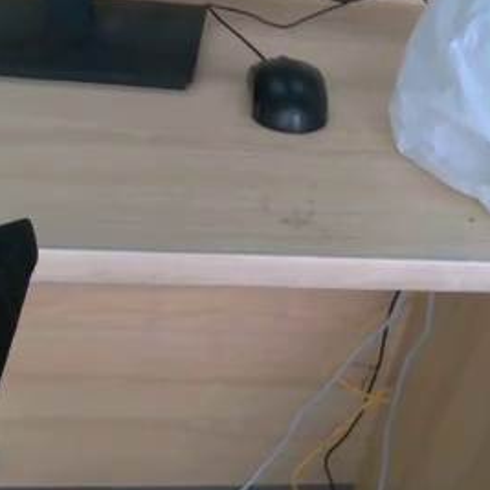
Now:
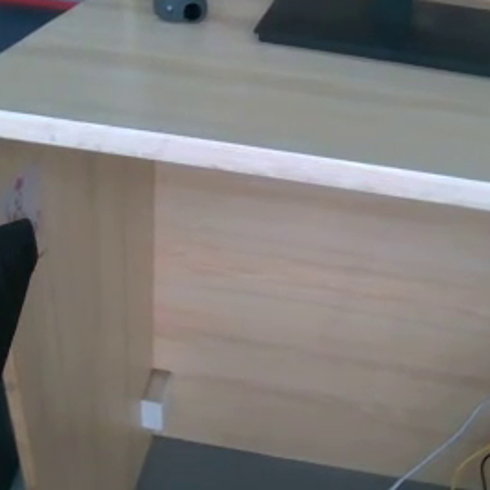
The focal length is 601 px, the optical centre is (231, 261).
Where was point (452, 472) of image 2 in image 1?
[294, 471]
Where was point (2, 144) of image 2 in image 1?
out of view
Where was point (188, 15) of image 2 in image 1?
out of view
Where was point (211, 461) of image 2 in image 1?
out of view
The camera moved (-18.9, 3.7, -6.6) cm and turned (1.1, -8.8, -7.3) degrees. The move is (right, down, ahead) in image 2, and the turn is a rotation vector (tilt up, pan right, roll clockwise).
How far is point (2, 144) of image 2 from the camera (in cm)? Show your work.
Same point in image 1: out of view, so can't triangulate
Estimated depth ≈ 44.5 cm
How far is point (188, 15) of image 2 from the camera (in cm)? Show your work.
Same point in image 1: out of view, so can't triangulate
Estimated depth ≈ 56.1 cm
